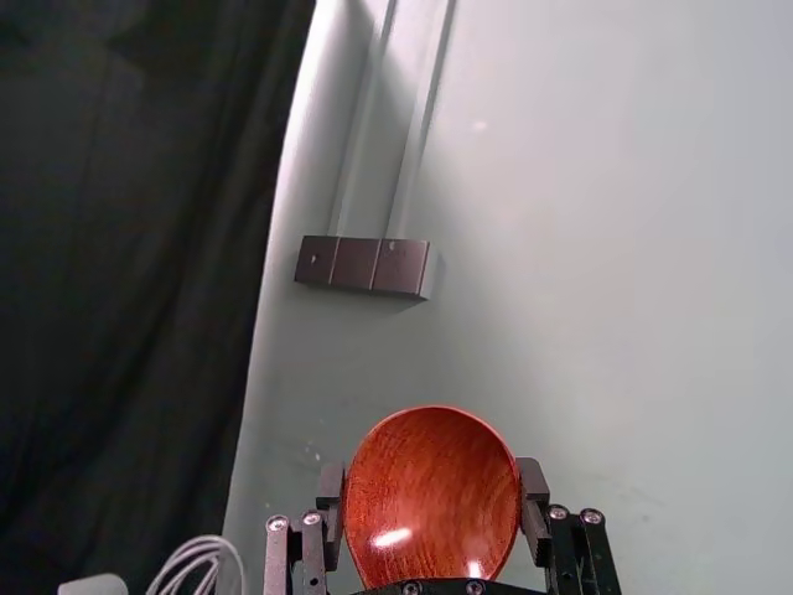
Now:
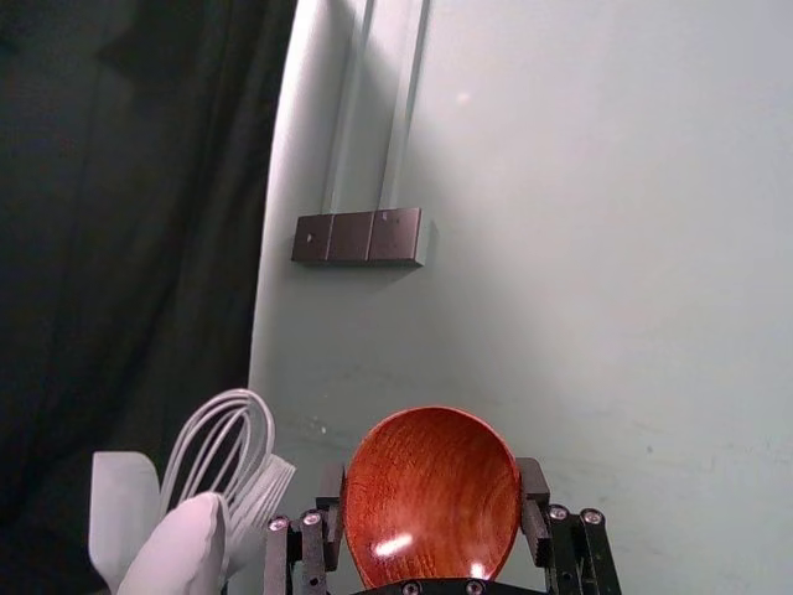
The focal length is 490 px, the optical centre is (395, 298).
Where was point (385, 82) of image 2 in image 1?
[401, 101]
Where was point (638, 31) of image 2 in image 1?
[667, 73]
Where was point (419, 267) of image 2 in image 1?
[423, 300]
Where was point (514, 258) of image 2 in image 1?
[521, 302]
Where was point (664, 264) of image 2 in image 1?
[676, 326]
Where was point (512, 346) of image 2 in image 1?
[513, 394]
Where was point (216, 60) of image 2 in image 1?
[227, 68]
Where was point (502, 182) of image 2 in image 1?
[514, 221]
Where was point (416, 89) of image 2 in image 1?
[432, 111]
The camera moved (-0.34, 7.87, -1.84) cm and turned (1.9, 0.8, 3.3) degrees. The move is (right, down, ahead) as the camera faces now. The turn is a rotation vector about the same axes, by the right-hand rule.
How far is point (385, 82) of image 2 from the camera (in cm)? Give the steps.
Match in image 1: (401, 101)
Lens distortion: small
With the camera's turn undone = (401, 101) rotated by (-1.9, -0.8, -3.3) degrees = (383, 120)
Shift in y = 120 − 82 = 38 px
Pixels from centre = 120 − 298 = -178 px
Depth = (focal length × move down − pixels from centre × move ahead) ÷ shift = (490 × 7.87 − (-178) × (-1.84)) ÷ 38 = (3856.3 − 327.52) ÷ 38 = 3528.78 ÷ 38 = 92.9 cm
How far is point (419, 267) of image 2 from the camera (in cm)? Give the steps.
Match in image 1: (423, 300)
Lens distortion: small
With the camera's turn undone = (423, 300) rotated by (-1.9, -0.8, -3.3) degrees = (417, 315)
Shift in y = 315 − 267 = 48 px
Pixels from centre = 315 − 298 = 17 px
Depth = (focal length × move down − pixels from centre × move ahead) ÷ shift = (490 × 7.87 − 17 × (-1.84)) ÷ 48 = (3856.3 − (-31.28)) ÷ 48 = 3887.58 ÷ 48 = 81.0 cm
